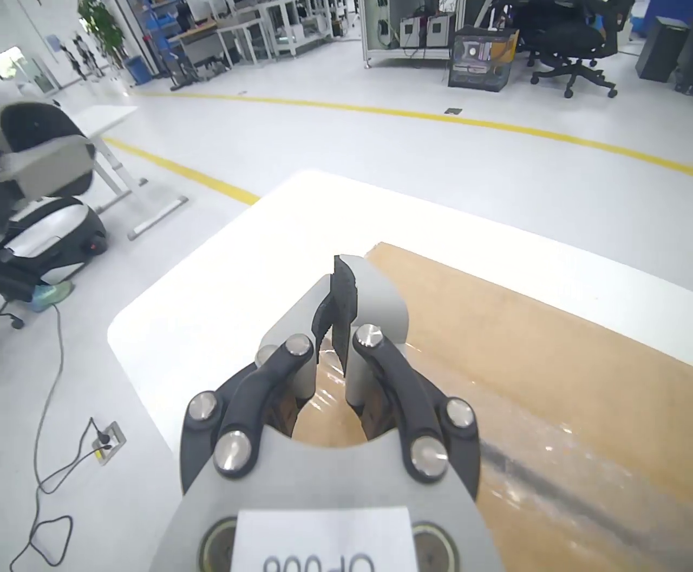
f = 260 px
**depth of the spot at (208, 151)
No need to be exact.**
234cm, roughly.

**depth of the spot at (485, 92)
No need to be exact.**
214cm, roughly.

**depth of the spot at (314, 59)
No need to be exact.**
362cm, roughly.

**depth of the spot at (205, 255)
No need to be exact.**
54cm, roughly.

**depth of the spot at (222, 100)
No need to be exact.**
317cm, roughly.

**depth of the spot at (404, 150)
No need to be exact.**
178cm, roughly.

